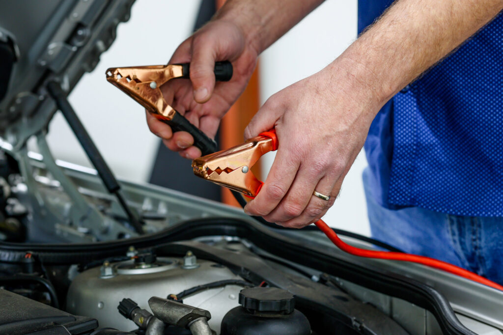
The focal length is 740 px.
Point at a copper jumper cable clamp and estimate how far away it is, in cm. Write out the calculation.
Location: (154, 98)
Opposite edges: (110, 68), (216, 144)
Size in pixels = √((216 − 110)² + (144 − 68)²) = 130 px
Actual size ≈ 16.2 cm
Distance = focal length × actual size ÷ size in pixels = 740 × 16.2 ÷ 130 = 92.2 cm
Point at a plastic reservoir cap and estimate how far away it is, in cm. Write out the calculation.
Location: (267, 299)
Opposite edges: (239, 296), (294, 302)
Size in pixels = √((294 − 239)² + (302 − 296)²) = 55 px
Actual size ≈ 6.0 cm
Distance = focal length × actual size ÷ size in pixels = 740 × 6.0 ÷ 55 = 80.7 cm
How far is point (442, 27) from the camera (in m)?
0.786
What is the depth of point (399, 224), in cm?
119.8
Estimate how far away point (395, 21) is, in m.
0.785
